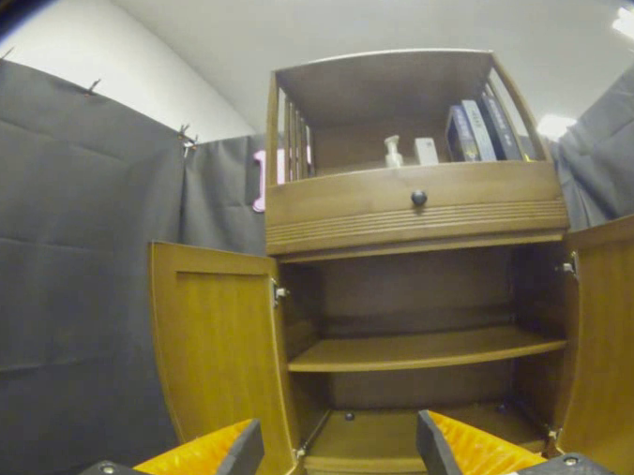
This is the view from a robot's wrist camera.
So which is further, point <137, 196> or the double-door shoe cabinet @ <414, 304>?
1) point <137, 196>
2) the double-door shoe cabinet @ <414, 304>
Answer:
1)
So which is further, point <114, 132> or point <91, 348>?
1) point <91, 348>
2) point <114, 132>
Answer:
2)
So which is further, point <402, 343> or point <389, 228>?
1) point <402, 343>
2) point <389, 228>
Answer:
1)
